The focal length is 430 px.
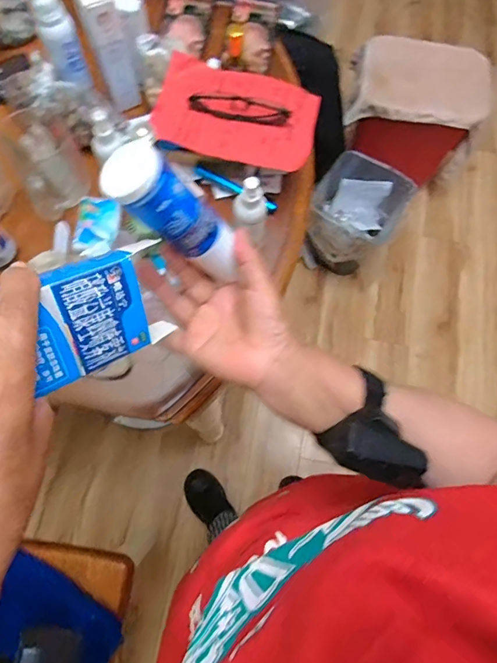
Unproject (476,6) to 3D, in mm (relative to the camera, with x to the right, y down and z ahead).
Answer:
(940, -1335, 1781)

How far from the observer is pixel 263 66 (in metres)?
0.67

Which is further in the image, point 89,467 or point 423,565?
point 89,467

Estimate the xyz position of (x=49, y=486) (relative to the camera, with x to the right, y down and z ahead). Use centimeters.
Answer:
(-51.8, 40.3, 112.4)

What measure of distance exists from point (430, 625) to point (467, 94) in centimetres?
136.9

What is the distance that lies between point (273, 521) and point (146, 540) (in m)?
0.89

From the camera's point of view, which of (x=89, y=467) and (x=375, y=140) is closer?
(x=89, y=467)

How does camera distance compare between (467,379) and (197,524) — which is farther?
(467,379)

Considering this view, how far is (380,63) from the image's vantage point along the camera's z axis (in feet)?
3.94

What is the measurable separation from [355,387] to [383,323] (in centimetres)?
107.9

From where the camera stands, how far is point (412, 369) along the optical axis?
1.31 meters

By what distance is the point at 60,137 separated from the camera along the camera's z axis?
0.56 m

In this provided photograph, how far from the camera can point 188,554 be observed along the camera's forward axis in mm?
1144

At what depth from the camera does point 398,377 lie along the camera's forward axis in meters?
1.30

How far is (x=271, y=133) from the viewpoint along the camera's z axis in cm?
55.9

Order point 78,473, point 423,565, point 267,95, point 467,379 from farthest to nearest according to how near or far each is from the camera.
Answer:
point 467,379 → point 78,473 → point 267,95 → point 423,565

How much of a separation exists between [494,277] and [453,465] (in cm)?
131.8

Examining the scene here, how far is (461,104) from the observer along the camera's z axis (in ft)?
3.89

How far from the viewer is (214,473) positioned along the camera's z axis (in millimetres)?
1187

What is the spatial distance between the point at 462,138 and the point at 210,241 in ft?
3.85

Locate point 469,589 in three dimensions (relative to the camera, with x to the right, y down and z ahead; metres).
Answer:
(0.082, 0.095, 0.160)

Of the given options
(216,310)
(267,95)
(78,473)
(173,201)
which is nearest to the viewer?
(173,201)

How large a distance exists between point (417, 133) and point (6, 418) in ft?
4.45
